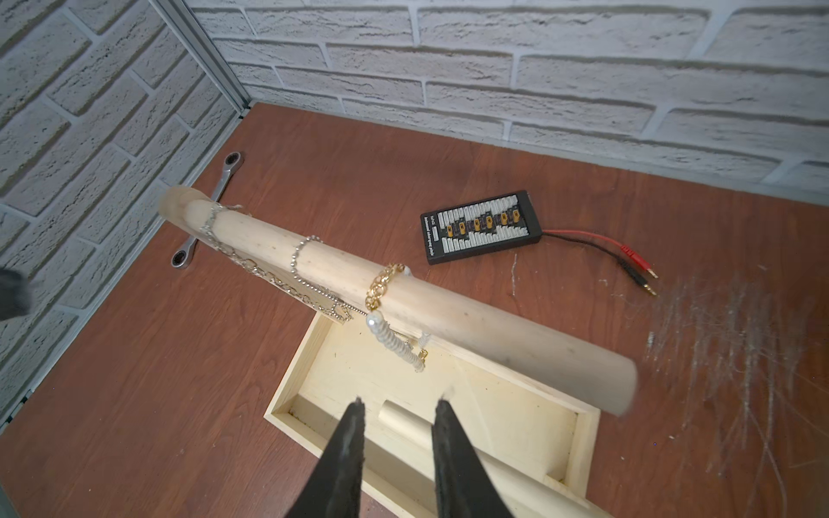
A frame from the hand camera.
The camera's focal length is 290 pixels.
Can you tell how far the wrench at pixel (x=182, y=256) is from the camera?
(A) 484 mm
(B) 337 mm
(A)

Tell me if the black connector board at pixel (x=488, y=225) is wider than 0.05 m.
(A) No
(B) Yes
(B)

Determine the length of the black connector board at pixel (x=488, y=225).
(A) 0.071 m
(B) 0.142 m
(B)

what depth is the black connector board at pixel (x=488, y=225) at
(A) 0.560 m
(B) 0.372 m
(B)

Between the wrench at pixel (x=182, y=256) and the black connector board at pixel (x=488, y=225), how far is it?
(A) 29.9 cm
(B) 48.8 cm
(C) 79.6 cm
(B)

